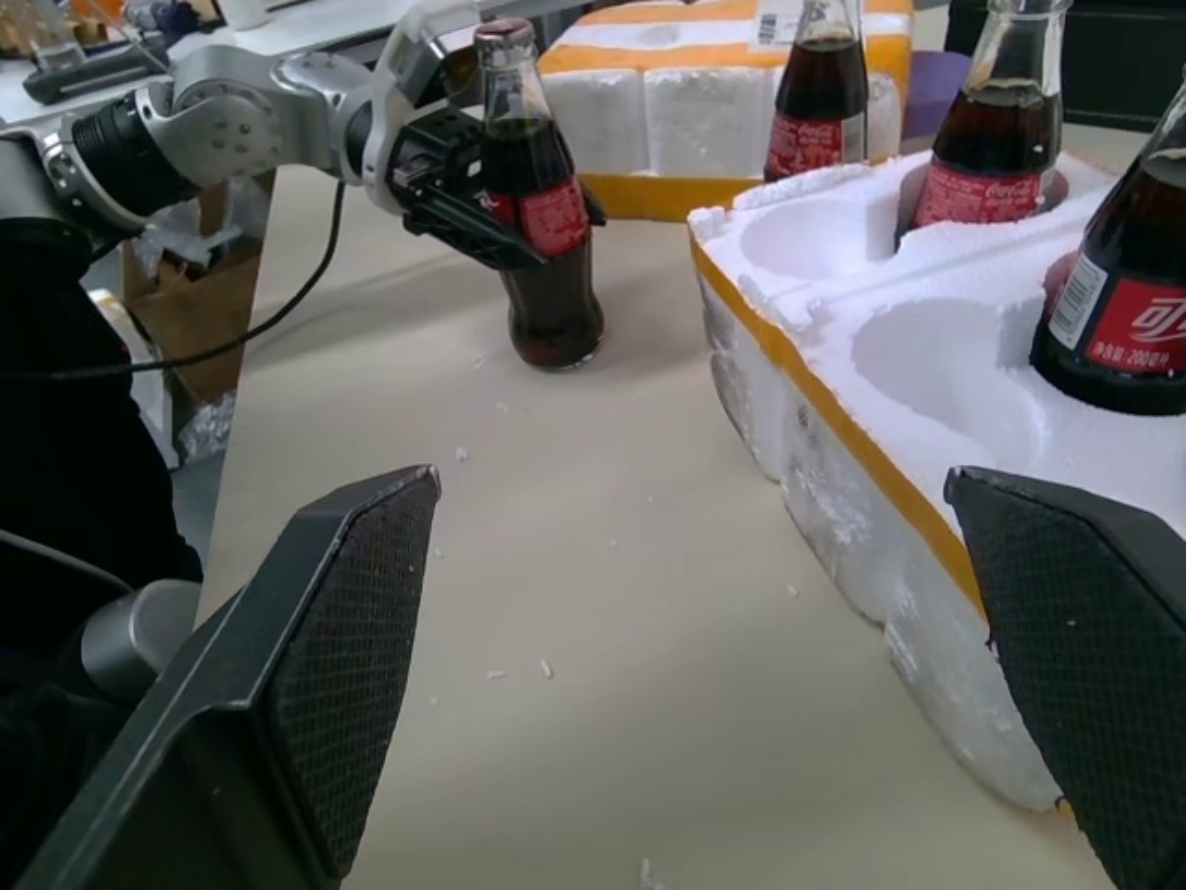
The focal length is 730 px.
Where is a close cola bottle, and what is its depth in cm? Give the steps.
Position in the image: (532, 186)
Opposite edges: (487, 202), (578, 186)
Size in the image = √((578 - 487)² + (202 - 186)²) = 92 px
Real size ≈ 4.6 cm
Depth = focal length · real size / size in the image = 730 · 4.6 / 92 = 36.5 cm
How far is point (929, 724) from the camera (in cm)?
25.6
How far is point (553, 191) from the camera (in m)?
0.357
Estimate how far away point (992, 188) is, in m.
0.293
